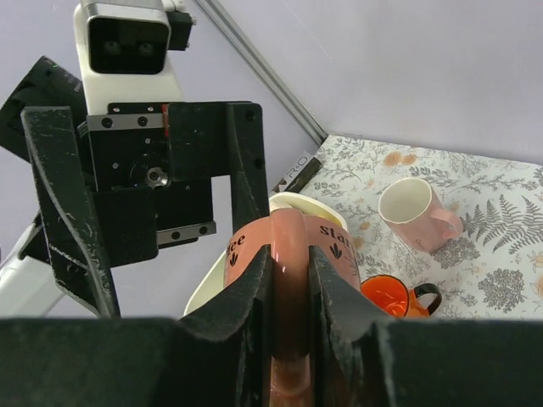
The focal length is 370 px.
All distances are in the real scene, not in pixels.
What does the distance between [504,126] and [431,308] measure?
0.295 m

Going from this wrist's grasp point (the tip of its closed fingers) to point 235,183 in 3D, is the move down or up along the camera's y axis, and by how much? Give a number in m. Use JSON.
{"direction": "up", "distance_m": 0.033}

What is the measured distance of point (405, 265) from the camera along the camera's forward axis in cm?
59.0

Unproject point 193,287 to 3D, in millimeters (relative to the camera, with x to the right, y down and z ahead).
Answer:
(-193, 207, 917)

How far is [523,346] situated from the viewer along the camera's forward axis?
3.1cm

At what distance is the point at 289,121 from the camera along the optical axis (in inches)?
37.30

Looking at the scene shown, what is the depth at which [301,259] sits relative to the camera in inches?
5.04

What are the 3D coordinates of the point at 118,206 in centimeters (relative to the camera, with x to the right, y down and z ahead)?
(-9.3, 0.2, 22.9)

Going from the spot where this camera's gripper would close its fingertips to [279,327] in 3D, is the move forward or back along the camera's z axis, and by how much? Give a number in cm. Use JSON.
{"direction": "back", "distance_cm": 2.8}

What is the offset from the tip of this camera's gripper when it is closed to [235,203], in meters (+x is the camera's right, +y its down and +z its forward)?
(-0.031, -0.020, 0.091)

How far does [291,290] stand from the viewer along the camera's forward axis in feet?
0.399

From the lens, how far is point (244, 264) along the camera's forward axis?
15.6 cm

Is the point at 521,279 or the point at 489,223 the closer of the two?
the point at 521,279

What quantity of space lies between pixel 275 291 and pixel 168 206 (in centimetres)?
15.3

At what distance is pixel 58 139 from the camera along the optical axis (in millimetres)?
191

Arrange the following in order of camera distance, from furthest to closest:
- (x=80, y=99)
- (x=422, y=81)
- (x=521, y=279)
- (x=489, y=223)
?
(x=422, y=81) > (x=489, y=223) > (x=521, y=279) > (x=80, y=99)

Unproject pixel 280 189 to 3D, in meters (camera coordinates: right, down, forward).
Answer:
(0.022, -0.033, 0.879)

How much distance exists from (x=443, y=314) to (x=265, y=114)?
2.009 ft

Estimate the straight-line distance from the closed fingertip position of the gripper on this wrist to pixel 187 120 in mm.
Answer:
129

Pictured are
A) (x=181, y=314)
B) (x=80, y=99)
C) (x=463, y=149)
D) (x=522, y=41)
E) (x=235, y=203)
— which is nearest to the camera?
(x=235, y=203)

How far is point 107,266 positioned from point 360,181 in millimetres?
663

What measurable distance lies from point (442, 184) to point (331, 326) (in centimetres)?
64.0

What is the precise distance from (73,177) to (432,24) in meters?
0.477

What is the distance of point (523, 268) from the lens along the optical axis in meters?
0.471

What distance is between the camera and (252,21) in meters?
0.756

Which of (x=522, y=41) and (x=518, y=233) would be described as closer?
(x=522, y=41)

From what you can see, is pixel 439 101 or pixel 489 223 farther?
pixel 439 101
